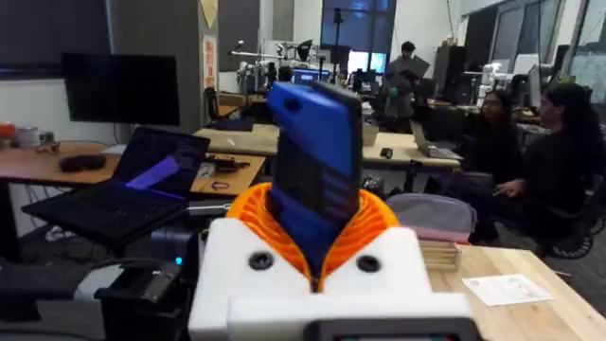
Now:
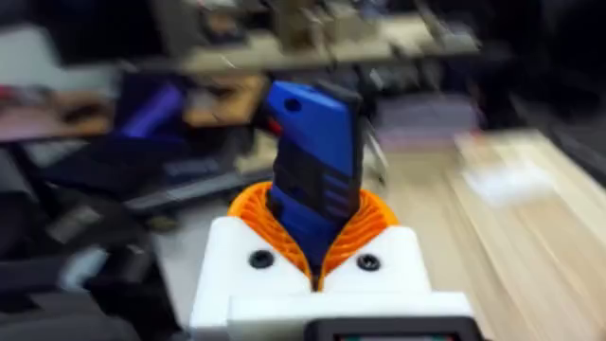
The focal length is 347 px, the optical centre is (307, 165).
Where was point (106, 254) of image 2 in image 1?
[121, 270]
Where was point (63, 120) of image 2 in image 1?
[60, 167]
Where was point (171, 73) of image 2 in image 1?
[184, 134]
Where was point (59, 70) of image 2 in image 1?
[67, 122]
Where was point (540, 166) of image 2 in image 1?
[531, 276]
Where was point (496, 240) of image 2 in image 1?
[496, 340]
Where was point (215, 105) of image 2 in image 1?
[215, 177]
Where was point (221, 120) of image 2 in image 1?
[219, 190]
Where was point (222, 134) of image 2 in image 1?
hidden
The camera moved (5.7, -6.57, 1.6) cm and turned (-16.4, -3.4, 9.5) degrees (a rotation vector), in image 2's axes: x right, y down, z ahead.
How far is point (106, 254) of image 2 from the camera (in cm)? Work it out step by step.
In image 1: (121, 270)
Lens distortion: small
Corrected for the turn = (121, 270) rotated by (16.4, 3.4, -9.5) degrees = (166, 192)
Shift in y = 192 - 254 = -62 px
Pixels from centre = 192 - 165 = 27 px
Depth = (focal length · move down - pixels from centre · move ahead) / shift = (347 · (-6.57) - 27 · 1.6) / (-62) = (-2279.79 - 43.2) / (-62) = -2322.99 / (-62) = 37.5 cm
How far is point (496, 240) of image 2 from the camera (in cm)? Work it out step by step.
In image 1: (496, 340)
Lens distortion: small
Corrected for the turn = (496, 340) rotated by (16.4, 3.4, -9.5) degrees = (524, 200)
Shift in y = 200 - 240 = -40 px
Pixels from centre = 200 - 165 = 35 px
Depth = (focal length · move down - pixels from centre · move ahead) / shift = (347 · (-6.57) - 35 · 1.6) / (-40) = (-2279.79 - 56) / (-40) = -2335.79 / (-40) = 58.4 cm
